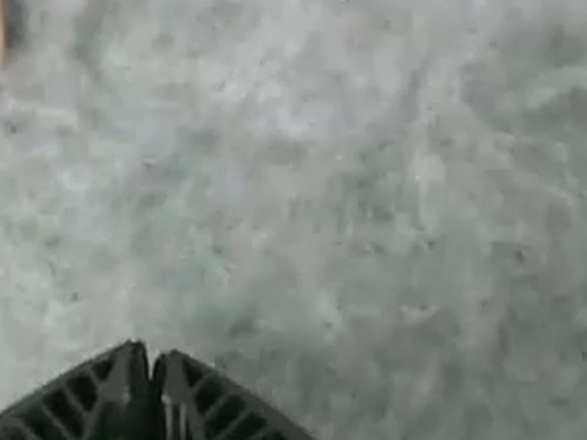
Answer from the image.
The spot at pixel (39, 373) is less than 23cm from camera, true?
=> Yep
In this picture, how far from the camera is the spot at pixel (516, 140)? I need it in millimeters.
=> 164mm
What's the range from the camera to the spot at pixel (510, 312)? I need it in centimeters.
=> 15.7cm
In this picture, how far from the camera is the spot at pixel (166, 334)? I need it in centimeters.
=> 14.8cm
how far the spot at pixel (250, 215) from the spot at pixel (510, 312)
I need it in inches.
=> 1.8in
